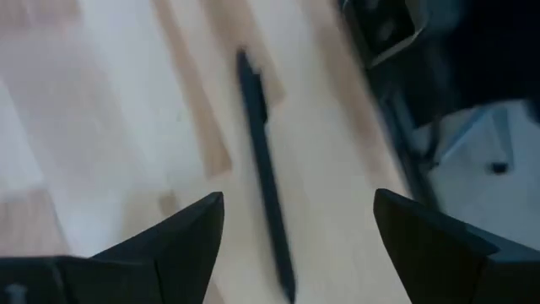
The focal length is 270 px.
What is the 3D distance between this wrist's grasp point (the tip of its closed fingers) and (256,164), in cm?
4.7

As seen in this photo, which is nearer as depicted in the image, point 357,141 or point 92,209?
point 92,209

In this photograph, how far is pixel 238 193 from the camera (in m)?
0.147

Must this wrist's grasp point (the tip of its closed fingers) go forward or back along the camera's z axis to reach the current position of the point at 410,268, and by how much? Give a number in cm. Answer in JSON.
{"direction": "back", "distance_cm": 2.7}

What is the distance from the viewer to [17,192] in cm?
12.2

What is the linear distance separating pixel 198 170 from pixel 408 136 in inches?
5.25

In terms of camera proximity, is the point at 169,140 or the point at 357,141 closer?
the point at 169,140

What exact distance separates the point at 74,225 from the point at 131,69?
80 millimetres

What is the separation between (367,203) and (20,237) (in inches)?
6.94

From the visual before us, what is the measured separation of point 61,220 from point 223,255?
0.077 metres

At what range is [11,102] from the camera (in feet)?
0.407

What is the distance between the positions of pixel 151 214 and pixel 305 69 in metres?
0.115

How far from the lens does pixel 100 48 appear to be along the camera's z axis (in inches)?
5.30

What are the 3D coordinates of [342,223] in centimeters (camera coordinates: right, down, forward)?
(4.1, 4.0, 16.1)

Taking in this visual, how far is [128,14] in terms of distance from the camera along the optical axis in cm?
13.9

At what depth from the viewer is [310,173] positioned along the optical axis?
0.518 ft

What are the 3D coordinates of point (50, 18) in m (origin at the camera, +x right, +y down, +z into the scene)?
(-0.107, -0.066, 0.130)

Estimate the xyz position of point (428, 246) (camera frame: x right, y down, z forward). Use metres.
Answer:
(0.043, 0.025, 0.074)

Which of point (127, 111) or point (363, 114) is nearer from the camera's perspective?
point (127, 111)

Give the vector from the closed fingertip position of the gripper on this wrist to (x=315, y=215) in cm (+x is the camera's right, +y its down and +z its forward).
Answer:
(1.5, 1.6, 4.8)

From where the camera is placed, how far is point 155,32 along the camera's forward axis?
0.142m

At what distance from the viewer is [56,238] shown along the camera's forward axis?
0.125 metres

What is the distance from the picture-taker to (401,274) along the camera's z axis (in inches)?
3.49

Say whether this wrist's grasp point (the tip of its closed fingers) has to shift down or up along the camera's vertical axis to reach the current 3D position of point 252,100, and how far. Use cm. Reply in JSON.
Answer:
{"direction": "up", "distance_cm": 4.9}

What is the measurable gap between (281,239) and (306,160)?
0.046 metres
